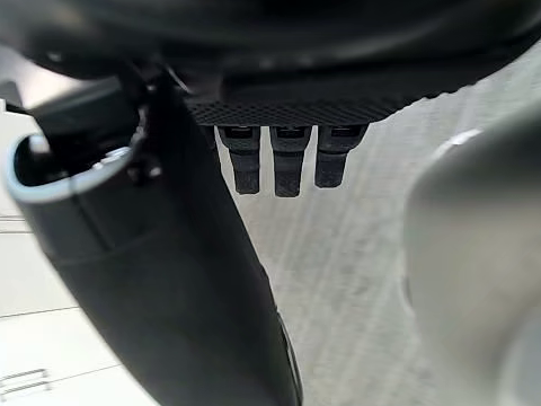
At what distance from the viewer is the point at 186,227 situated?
52 mm

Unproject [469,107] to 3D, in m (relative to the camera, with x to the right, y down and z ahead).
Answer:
(0.349, -0.166, 0.616)

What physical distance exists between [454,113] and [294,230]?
0.457 m

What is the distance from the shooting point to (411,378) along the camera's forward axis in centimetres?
66.5

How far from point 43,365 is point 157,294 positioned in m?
1.399

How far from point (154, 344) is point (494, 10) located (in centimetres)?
7.7

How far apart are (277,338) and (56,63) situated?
64 mm

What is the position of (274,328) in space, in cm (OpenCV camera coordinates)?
(0.1, 2.7, 7.1)

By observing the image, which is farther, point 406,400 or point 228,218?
point 406,400

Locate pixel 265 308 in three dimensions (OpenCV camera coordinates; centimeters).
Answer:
(-0.1, 2.1, 6.8)

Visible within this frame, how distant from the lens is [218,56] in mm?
54

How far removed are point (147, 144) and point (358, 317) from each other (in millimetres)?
788

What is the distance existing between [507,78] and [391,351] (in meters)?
0.545

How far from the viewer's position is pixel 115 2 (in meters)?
0.046

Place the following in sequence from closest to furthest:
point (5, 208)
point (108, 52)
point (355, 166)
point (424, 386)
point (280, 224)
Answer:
point (108, 52) → point (424, 386) → point (355, 166) → point (280, 224) → point (5, 208)

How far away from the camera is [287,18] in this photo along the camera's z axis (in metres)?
0.049

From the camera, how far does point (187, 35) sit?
0.050 m

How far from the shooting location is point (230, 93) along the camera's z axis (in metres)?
0.065

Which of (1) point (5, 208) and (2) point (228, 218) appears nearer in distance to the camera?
(2) point (228, 218)

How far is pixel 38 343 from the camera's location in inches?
46.63

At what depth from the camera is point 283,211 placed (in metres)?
0.950

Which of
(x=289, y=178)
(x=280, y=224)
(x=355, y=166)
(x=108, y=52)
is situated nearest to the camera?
(x=108, y=52)
